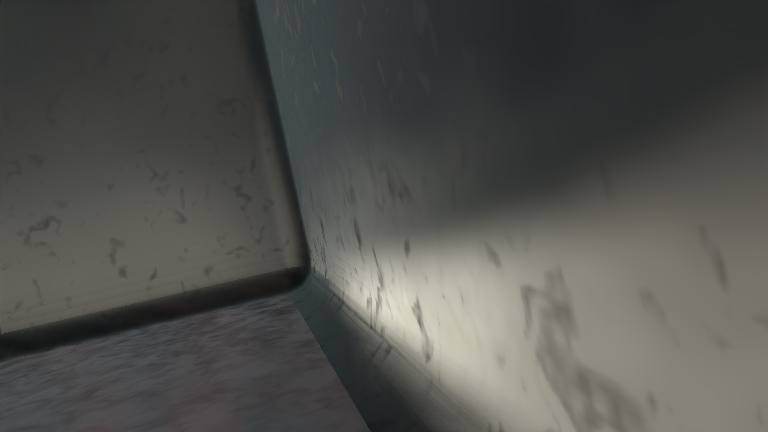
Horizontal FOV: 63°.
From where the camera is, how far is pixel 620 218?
0.178 metres

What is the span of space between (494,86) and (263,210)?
0.896 m

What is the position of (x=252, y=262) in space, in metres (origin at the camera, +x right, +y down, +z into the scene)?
(-0.229, 0.081, 1.095)

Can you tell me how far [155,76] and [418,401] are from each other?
0.840 metres

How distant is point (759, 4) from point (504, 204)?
0.140 m

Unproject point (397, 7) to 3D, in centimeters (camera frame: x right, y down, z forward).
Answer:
(0.7, -11.0, 33.2)

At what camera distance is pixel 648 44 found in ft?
0.498

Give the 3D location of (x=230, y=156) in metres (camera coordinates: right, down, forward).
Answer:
(-0.265, -0.103, 1.084)

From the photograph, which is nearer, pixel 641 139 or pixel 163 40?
pixel 641 139

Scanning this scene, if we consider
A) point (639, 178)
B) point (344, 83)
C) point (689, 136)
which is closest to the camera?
point (689, 136)

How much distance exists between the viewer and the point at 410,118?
0.352 m

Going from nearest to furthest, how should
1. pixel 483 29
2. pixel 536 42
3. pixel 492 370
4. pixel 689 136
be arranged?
1. pixel 689 136
2. pixel 536 42
3. pixel 483 29
4. pixel 492 370

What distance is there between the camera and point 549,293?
0.231m

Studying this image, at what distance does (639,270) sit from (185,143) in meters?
0.990

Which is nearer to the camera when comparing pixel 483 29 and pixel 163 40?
pixel 483 29

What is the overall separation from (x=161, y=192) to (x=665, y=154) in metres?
1.008

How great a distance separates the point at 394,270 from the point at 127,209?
72.2 cm

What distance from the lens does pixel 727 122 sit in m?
0.133

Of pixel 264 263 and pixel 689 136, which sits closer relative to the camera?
pixel 689 136

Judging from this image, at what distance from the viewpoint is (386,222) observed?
0.465m

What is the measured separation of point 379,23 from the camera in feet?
1.219

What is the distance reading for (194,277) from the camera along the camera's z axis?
1073mm

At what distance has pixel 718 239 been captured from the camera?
0.470ft
